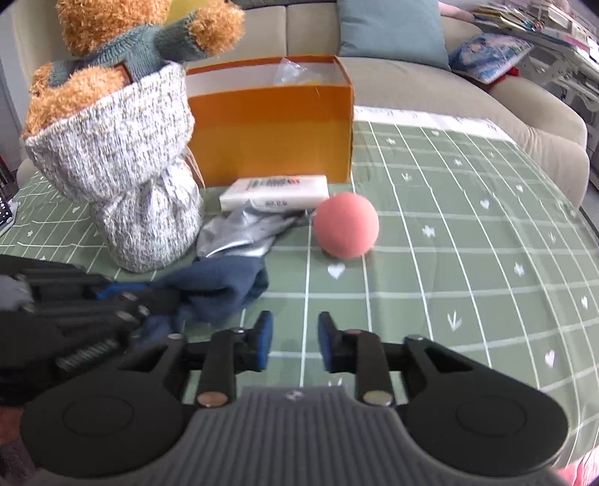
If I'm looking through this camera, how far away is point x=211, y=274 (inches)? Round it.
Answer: 7in
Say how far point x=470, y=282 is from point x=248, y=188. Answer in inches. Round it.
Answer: 9in
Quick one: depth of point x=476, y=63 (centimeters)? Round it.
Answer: 72cm
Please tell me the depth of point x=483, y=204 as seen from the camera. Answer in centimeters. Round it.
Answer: 28cm
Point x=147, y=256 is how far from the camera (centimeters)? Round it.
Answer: 22cm
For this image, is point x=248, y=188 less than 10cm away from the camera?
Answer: no
